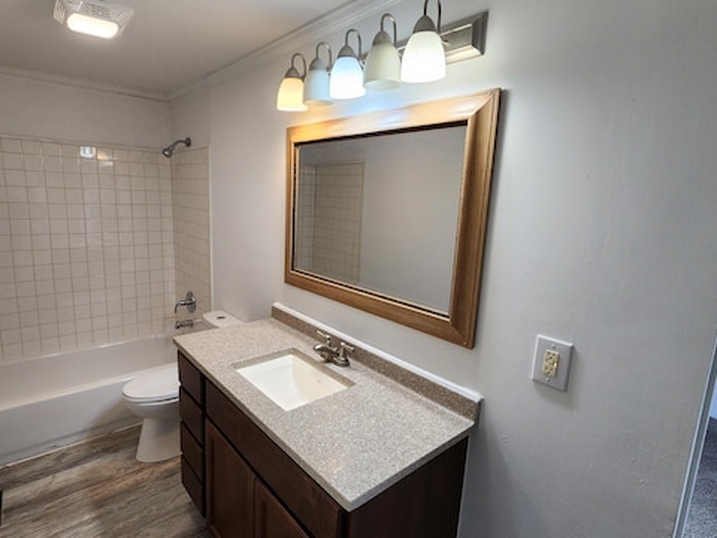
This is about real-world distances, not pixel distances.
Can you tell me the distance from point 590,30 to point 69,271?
3267 mm

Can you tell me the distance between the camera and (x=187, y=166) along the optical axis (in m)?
2.78

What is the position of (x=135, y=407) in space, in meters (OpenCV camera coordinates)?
(-1.23, 0.75, 2.00)

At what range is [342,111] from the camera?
158 centimetres

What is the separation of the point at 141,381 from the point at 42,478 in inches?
26.5

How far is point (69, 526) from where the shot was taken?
5.43 feet

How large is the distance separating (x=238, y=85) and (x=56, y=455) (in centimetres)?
241

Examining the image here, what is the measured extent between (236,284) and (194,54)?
1.31 meters

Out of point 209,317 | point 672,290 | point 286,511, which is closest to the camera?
point 672,290

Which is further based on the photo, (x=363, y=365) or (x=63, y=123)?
(x=63, y=123)

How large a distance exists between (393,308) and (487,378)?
40cm

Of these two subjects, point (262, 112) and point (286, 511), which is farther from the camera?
point (262, 112)

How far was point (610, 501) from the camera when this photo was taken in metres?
1.00

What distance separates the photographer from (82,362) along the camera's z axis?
9.21 feet

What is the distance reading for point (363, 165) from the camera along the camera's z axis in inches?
60.9

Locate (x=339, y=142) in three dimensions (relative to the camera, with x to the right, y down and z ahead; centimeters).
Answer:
(-9, -53, 161)

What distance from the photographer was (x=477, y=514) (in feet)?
4.13

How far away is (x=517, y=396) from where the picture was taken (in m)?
1.15

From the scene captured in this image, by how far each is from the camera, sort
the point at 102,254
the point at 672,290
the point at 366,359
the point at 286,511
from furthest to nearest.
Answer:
1. the point at 102,254
2. the point at 366,359
3. the point at 286,511
4. the point at 672,290

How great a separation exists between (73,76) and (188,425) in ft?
7.95

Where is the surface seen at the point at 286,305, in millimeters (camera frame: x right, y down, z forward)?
(-389, 192, 1992)

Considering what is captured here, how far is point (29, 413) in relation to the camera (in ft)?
6.73
